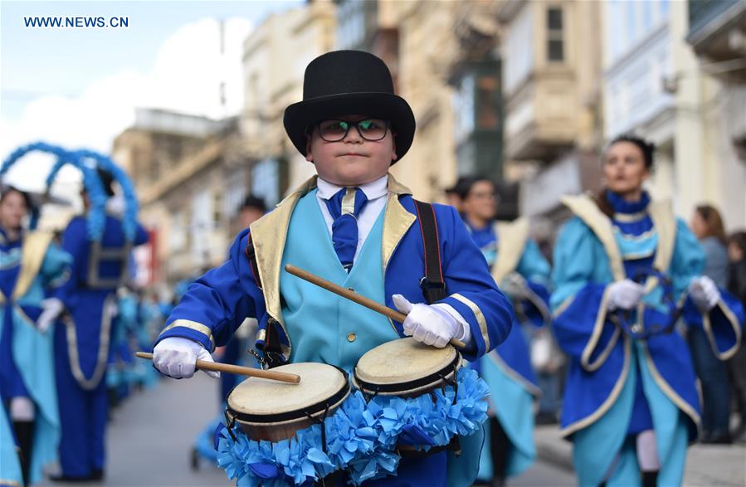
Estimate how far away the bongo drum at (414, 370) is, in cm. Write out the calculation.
Opposite edges: (355, 364), (462, 364)
Physical size ≈ 30.4 cm
Size in the image = 462 − 355 = 107 px
Focal length ≈ 1330 px
Depth = focal length × physical size ÷ size in the image = 1330 × 30.4 ÷ 107 = 377.9 cm
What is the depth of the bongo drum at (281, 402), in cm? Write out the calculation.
Opposite edges: (232, 422), (347, 375)
Physical size ≈ 34.9 cm
Size in the image = √((347 − 232)² + (422 − 375)²) = 124 px
Depth = focal length × physical size ÷ size in the image = 1330 × 34.9 ÷ 124 = 374.3 cm
